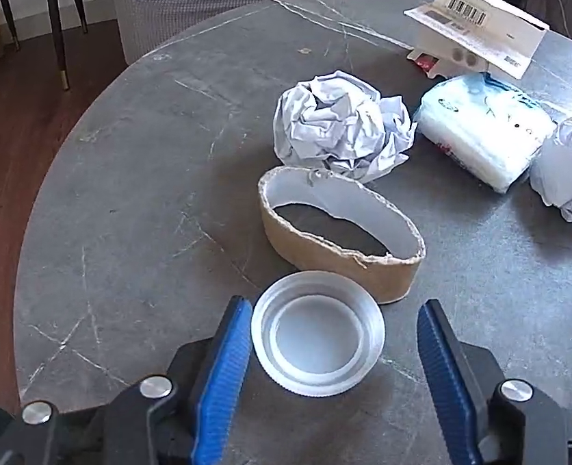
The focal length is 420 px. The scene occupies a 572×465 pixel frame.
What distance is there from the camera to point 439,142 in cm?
17.7

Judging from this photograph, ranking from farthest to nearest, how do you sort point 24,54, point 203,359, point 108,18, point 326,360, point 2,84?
point 108,18 > point 24,54 > point 2,84 > point 326,360 > point 203,359

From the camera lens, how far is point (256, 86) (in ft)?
0.72

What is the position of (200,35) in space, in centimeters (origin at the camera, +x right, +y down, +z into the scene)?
(-6.0, -12.9, 25.5)

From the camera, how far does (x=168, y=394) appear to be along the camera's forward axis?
8.0 cm

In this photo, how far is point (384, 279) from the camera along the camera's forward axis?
132mm

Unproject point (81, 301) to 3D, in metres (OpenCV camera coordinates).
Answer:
(-0.074, 0.026, 0.139)

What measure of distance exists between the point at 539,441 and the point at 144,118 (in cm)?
20.7

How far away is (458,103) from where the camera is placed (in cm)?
17.7

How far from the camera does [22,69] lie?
1.19m

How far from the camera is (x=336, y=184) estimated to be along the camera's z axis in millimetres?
150

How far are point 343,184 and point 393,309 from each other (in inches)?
1.89

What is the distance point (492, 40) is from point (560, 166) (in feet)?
0.33

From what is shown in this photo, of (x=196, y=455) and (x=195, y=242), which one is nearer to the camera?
(x=196, y=455)

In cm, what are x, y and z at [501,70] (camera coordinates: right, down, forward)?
(11.2, -8.5, 18.9)

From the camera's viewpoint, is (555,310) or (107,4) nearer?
(555,310)

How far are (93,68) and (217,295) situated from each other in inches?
51.10

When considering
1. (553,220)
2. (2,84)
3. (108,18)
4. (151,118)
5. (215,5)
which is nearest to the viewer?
(553,220)

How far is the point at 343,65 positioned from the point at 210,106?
8.6cm

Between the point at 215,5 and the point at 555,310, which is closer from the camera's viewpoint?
the point at 555,310

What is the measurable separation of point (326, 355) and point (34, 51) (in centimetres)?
165.3

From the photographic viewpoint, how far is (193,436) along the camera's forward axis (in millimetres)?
73

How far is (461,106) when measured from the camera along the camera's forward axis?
0.581 ft
